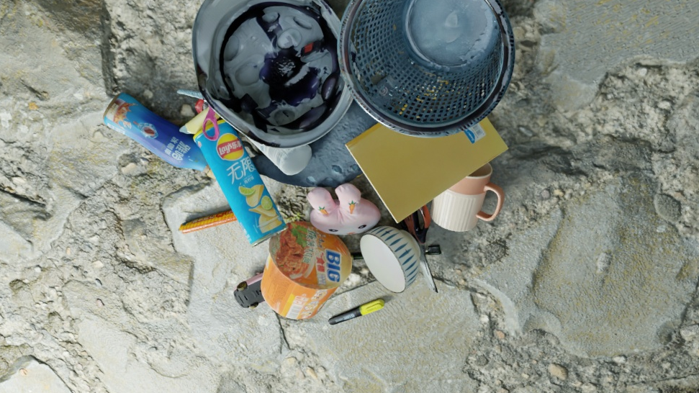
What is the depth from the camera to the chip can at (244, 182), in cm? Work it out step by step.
Edges: (207, 121), (270, 237)
Real span across the line of sight ≈ 22.1 cm
Span in the image = sqrt((270 - 207)^2 + (237 - 121)^2) = 132 px
Focal length ≈ 660 px
Depth = focal length * real span / span in the image = 660 * 22.1 / 132 = 110.5 cm
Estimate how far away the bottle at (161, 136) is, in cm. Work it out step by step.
Edges: (108, 104), (207, 163)
Real span across the line of sight ≈ 20.0 cm
Span in the image = sqrt((207 - 108)^2 + (163 - 104)^2) = 115 px
Depth = focal length * real span / span in the image = 660 * 20.0 / 115 = 114.8 cm
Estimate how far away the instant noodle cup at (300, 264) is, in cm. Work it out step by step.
Edges: (339, 237), (275, 311)
Real span across the line of sight ≈ 17.3 cm
Span in the image = sqrt((339 - 275)^2 + (311 - 237)^2) = 98 px
Depth = focal length * real span / span in the image = 660 * 17.3 / 98 = 116.5 cm
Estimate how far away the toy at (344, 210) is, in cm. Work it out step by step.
Edges: (309, 213), (380, 213)
Real span across the line of sight ≈ 12.0 cm
Span in the image = 380 - 309 = 71 px
Depth = focal length * real span / span in the image = 660 * 12.0 / 71 = 111.5 cm
